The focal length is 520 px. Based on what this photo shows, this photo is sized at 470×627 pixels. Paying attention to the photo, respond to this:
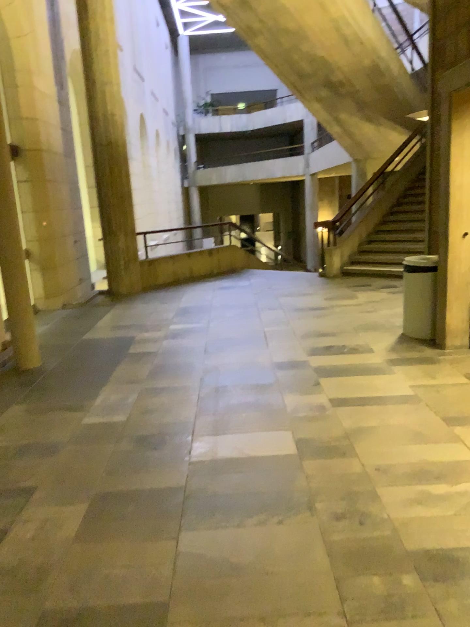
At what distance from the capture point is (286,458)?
2.81 meters

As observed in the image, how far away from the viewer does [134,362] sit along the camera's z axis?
456 cm

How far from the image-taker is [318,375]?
13.2 feet

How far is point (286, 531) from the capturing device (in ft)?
7.18

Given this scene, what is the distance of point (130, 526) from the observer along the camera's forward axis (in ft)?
7.47

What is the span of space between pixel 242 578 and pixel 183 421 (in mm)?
1462

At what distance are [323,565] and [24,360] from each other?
3.43m

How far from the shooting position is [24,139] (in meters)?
4.86

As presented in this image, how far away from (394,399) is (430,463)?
0.85 meters

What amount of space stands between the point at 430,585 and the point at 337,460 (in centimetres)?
92

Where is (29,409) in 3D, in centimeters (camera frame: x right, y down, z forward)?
(-145, 73, 369)

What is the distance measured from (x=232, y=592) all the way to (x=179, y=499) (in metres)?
0.66

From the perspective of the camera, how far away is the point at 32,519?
2.38m

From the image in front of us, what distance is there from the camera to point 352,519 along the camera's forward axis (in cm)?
224

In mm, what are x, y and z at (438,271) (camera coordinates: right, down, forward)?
(1786, -304, 4555)

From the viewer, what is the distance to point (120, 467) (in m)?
2.79

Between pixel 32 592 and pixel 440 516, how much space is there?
1.66 m

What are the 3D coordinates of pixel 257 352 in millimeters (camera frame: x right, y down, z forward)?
(206, 411, 4641)
